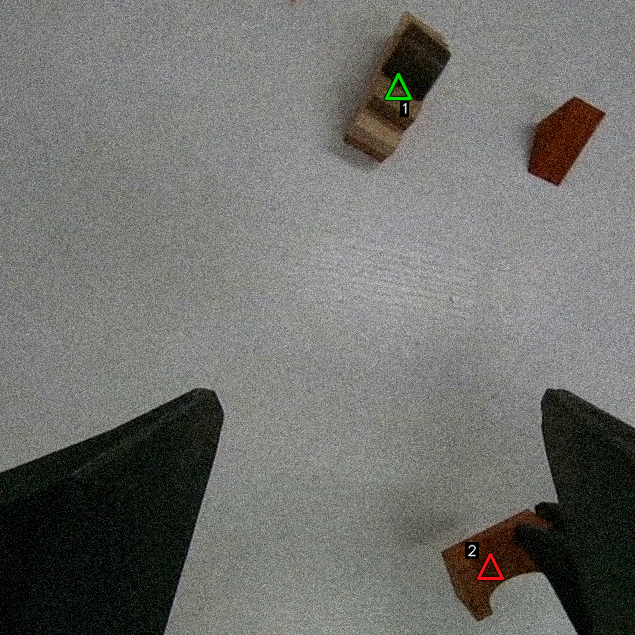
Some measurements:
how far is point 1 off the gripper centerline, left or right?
right: 0.6 centimeters
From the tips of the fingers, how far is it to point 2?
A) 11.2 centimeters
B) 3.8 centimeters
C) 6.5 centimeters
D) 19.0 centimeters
D)
